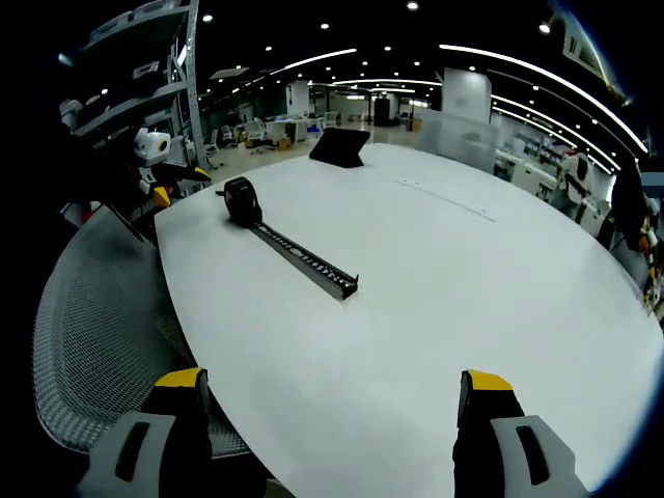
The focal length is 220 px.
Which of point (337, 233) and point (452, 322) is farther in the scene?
point (337, 233)

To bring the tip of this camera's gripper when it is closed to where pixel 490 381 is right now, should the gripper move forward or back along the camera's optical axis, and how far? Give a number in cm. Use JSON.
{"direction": "back", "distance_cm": 4.8}

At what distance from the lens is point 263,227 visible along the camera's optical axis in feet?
1.177

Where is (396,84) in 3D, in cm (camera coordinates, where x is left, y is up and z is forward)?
(-169.1, 482.9, 425.8)

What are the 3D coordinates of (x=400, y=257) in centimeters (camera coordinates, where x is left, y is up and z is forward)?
(-9.4, 0.9, 29.8)

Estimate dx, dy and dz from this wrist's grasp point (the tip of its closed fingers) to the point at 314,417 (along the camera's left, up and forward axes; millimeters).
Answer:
(20, -63, 22)

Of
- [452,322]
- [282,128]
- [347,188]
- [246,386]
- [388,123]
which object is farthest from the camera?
[388,123]

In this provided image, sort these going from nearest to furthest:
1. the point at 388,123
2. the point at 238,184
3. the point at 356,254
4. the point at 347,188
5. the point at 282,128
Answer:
the point at 356,254 < the point at 238,184 < the point at 347,188 < the point at 282,128 < the point at 388,123

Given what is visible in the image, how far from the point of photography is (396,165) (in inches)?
25.47

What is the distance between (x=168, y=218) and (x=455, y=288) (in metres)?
0.636

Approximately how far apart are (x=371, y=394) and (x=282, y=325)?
113 millimetres

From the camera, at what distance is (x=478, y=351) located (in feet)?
0.604

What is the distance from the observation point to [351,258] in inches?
11.62

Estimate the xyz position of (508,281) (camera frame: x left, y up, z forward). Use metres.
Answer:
(-0.266, -0.026, 0.257)

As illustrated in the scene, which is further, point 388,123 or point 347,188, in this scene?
point 388,123

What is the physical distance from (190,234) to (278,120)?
4.921 metres

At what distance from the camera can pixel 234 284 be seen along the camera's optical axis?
262mm

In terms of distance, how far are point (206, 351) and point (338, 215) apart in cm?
29.9

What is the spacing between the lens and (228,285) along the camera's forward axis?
26.0 cm

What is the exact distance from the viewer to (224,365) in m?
0.179

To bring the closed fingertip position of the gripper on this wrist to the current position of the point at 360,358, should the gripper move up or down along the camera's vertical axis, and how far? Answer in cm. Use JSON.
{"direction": "down", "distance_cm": 2.5}

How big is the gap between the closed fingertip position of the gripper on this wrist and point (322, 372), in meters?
0.066

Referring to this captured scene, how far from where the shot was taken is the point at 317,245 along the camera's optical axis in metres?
0.318

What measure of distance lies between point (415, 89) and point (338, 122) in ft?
7.522

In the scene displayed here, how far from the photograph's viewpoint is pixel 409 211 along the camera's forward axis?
0.402 meters

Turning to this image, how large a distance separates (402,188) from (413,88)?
5963mm

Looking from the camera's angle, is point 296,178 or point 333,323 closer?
point 333,323
